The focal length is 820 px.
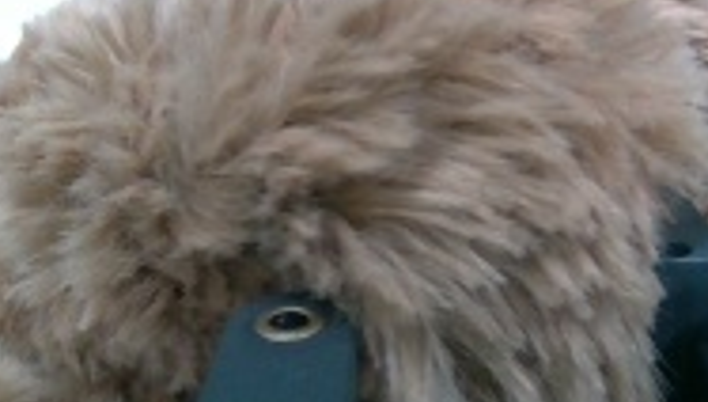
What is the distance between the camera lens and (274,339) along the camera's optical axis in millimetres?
77

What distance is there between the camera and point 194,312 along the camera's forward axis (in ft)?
0.31

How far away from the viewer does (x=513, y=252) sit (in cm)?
7.9

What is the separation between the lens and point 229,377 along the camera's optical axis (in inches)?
2.80

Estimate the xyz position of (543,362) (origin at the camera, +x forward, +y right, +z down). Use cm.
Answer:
(7.9, 1.8, 1.5)

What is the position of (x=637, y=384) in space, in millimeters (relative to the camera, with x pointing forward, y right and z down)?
(80, 28, 18)

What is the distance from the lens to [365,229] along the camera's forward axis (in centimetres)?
8.3

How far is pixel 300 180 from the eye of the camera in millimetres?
85

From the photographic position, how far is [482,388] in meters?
0.08

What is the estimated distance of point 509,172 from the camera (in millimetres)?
83

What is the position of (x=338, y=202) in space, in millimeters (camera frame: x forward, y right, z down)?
(84, -1, 0)

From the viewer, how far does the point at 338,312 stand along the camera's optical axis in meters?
0.08
